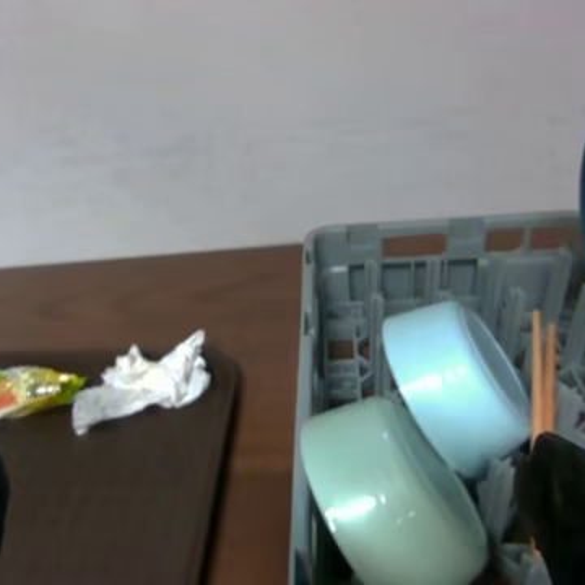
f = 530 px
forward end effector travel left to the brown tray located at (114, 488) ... 0.234 metres
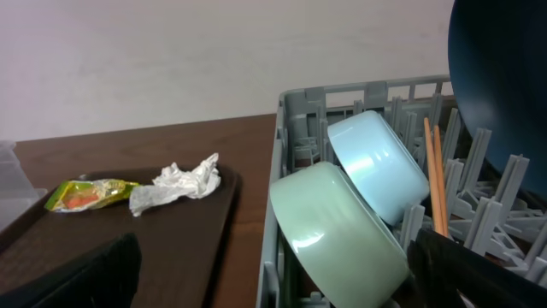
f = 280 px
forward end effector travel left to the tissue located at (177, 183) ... 0.263 metres
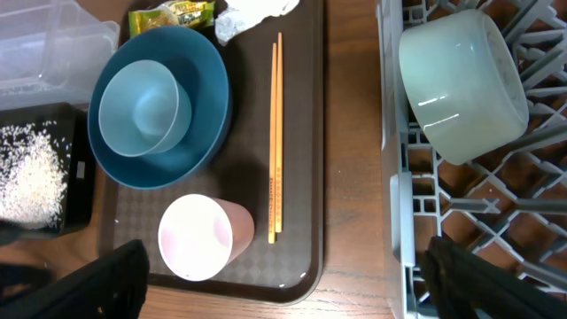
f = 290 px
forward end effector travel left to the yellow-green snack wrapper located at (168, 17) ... 0.368 metres
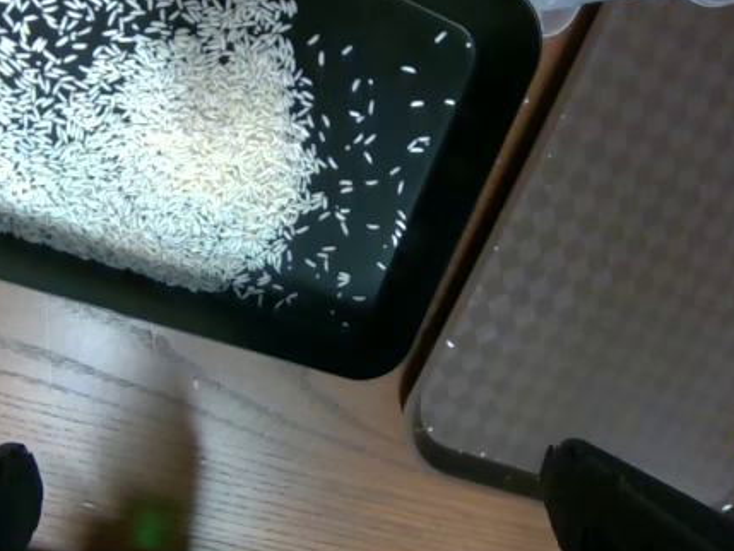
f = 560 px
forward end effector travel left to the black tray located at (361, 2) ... 0.217 metres
